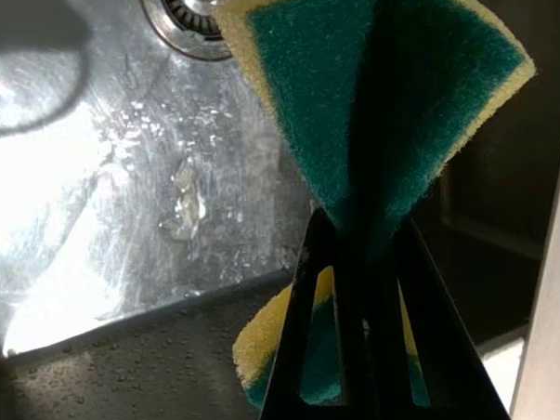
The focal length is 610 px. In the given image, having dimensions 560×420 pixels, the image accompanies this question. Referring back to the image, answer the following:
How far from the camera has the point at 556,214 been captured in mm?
432

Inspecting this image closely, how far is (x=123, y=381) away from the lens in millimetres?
453

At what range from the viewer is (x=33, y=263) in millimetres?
480

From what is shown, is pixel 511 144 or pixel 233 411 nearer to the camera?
pixel 233 411

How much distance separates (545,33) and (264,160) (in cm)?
26.6

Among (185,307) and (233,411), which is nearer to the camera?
(233,411)

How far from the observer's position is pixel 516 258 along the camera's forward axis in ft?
1.85

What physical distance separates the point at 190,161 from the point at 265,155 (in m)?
0.07

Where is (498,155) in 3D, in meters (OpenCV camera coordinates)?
(0.214, -0.053, 0.588)

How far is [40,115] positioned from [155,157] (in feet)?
0.31

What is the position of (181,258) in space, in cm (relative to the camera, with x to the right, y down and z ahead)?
(-8.6, 4.4, 53.8)

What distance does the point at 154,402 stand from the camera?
0.43 meters

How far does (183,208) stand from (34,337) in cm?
15.9

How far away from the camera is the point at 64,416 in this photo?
0.42 metres

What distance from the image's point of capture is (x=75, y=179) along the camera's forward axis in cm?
48.6

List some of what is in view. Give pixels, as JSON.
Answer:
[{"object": "sponge", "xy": [374, 71]}]

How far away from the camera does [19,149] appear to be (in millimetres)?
463
